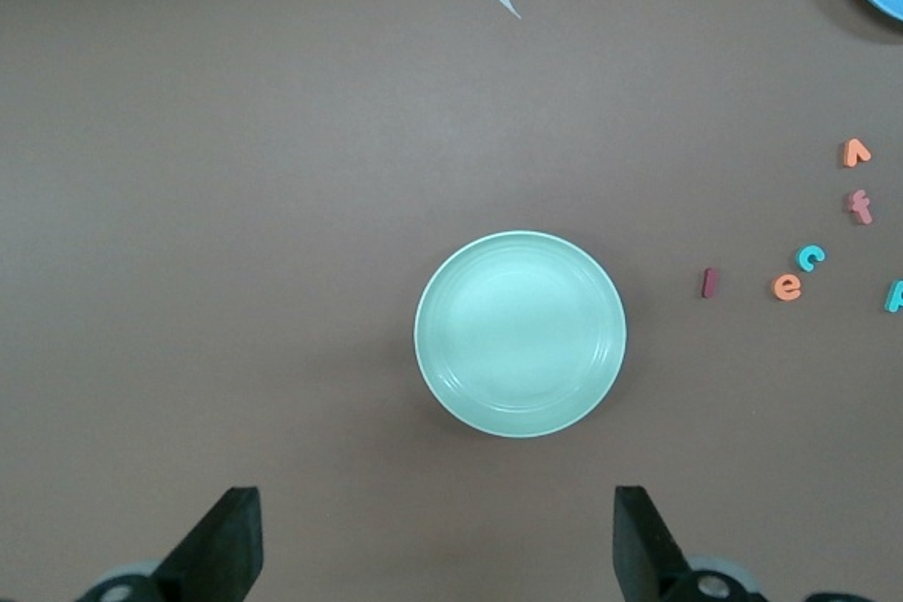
What forward distance along the approach axis separates the fingertips from the round pale mint-green plate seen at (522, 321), in centimetres? Digits only. -> 41.2
How far sideways must you move the gripper to be aligned with the round pale mint-green plate, in centimetres? Digits only. Use signs: + is left. -> -5.3
